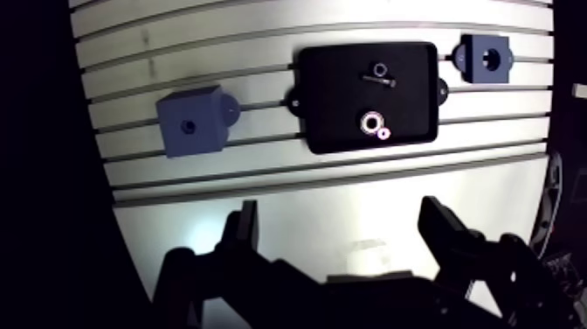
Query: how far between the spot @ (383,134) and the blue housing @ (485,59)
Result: Approx. 8.3 inches
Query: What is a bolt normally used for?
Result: Fastening parts together
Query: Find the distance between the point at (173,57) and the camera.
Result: Approx. 17.1 inches
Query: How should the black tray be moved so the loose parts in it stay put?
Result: Keep it level and move slowly
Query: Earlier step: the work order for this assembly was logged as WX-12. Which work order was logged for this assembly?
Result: The work order logged for this assembly was WX-12.
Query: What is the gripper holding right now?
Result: Nothing
